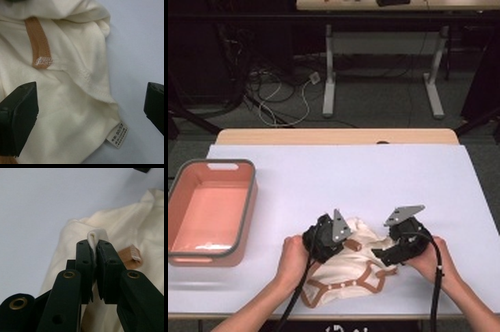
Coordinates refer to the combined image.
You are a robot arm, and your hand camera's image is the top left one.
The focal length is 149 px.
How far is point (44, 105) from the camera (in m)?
0.104
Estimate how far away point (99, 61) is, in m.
0.120
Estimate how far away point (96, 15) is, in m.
0.131
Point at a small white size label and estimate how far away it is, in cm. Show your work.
Position in the image: (118, 134)
Edges: (111, 144), (126, 126)
Span in pixels = √((126 - 111)² + (144 - 126)²) = 23 px
Real span ≈ 1.9 cm
Distance = focal length · real span / span in pixels = 149 · 1.9 / 23 = 12.3 cm
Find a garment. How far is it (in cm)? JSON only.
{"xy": [85, 85], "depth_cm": 10.3}
